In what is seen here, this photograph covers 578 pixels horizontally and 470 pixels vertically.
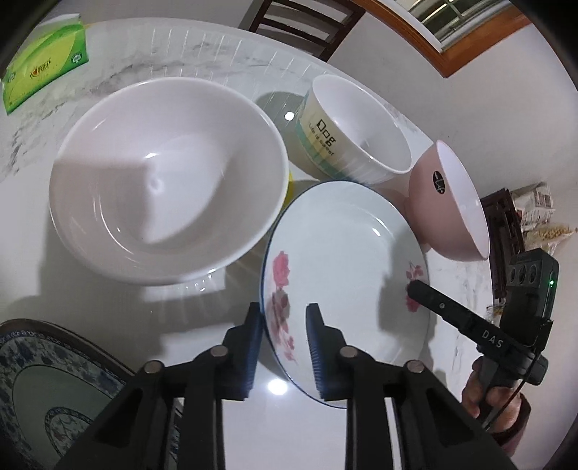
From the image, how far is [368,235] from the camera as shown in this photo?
0.623 ft

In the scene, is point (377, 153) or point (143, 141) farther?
point (377, 153)

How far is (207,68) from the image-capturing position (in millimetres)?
179

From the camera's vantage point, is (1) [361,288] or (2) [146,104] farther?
(1) [361,288]

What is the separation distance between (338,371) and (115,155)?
15.9 cm

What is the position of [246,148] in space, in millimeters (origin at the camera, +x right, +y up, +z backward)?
(-22, 59, -118)

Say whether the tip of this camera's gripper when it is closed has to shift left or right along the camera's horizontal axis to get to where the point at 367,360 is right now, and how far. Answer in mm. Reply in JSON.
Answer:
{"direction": "right", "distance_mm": 31}

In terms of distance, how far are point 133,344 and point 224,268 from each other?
0.077 m

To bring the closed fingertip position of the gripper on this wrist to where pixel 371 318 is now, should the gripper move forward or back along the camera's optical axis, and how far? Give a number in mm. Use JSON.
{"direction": "forward", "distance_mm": 45}

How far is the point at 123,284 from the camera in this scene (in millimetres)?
107

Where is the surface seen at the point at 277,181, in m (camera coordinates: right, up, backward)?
(-0.003, 0.032, -0.100)

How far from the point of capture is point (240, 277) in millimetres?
141

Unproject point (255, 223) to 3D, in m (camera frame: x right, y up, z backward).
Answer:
(-0.012, 0.011, -0.093)

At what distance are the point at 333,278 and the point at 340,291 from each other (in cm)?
1.2

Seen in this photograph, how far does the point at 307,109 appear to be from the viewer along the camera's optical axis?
143 mm

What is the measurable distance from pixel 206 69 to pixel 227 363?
0.276 meters

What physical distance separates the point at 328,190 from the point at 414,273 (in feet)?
0.398

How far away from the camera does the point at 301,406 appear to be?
133 millimetres

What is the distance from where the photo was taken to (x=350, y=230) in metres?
0.183

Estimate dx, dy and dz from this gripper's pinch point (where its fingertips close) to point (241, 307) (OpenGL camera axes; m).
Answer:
(-0.027, -0.002, -0.006)

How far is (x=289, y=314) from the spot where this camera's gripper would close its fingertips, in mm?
14

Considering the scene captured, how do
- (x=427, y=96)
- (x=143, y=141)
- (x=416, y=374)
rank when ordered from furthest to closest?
(x=427, y=96), (x=143, y=141), (x=416, y=374)

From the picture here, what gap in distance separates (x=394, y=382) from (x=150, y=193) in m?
0.170

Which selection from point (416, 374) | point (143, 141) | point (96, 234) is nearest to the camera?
point (416, 374)

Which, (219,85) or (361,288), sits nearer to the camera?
(219,85)

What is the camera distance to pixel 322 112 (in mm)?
131

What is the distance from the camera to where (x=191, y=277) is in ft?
0.234
